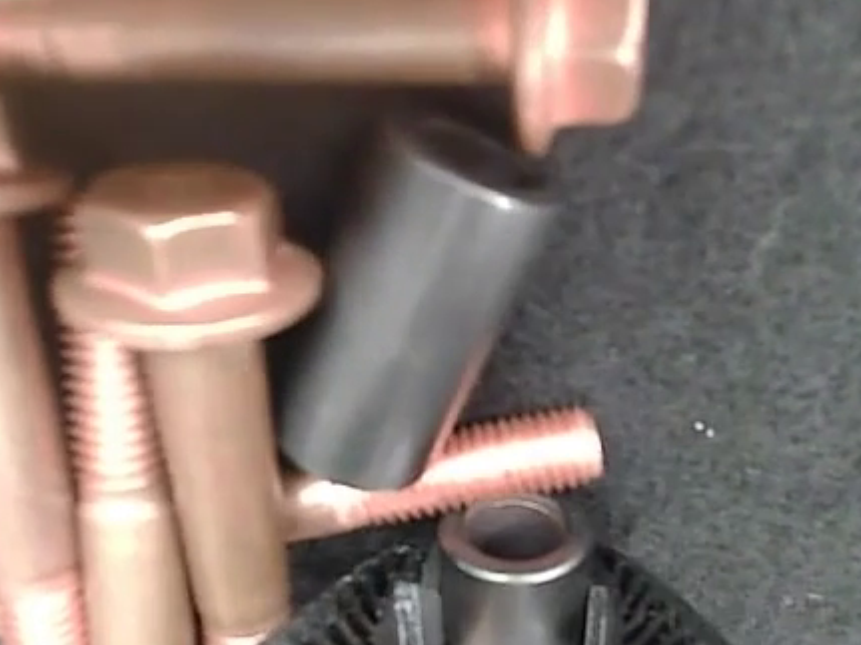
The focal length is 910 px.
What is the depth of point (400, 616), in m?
0.118
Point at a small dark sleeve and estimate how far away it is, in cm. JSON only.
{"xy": [518, 634], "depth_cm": 11.9}
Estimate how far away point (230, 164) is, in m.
0.106
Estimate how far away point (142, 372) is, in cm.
10.4
